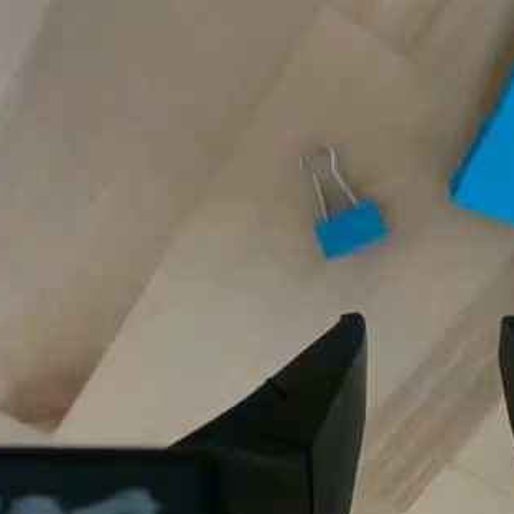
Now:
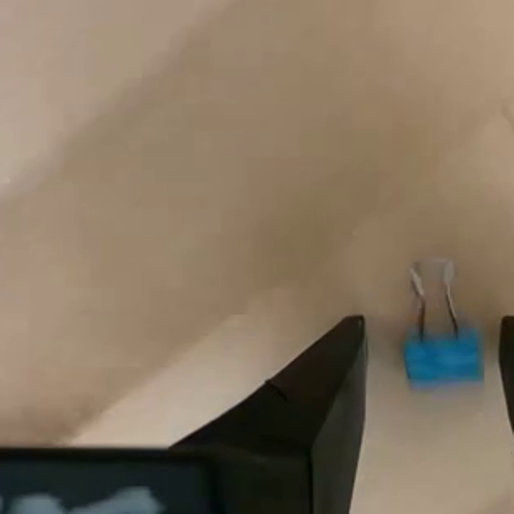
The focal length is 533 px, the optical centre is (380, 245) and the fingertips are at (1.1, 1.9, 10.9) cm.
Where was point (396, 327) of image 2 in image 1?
[304, 214]
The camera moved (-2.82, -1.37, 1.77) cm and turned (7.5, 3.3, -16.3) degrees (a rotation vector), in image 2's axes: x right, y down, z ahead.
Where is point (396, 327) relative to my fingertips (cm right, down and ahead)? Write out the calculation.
Same point in image 1: (304, 214)
Lens distortion: small
With the camera's turn undone = (304, 214) rotated by (-7.5, -3.3, 16.3) degrees = (275, 258)
Parallax in x = 275 - 396 = -121 px
Pixels from centre = 275 - 380 = -105 px
Depth = (focal length * move right - pixels from centre * move ahead) / parallax = (533 * (-2.82) - (-105) * 1.77) / (-121) = (-1503.06 - (-185.85)) / (-121) = -1317.21 / (-121) = 10.9 cm
Right of the camera = (x - centre x) * depth / focal length = (396 - 380) * 10.9 / 533 = 0.3 cm
Down from the camera = (y - centre y) * depth / focal length = (327 - 245) * 10.9 / 533 = 1.7 cm
Offset = (right, down, depth) - fingertips = (0.3, 1.7, 10.9) - (1.1, 1.9, 10.9) = (-0.8, -0.2, 0.0) cm
Between the fingers? yes
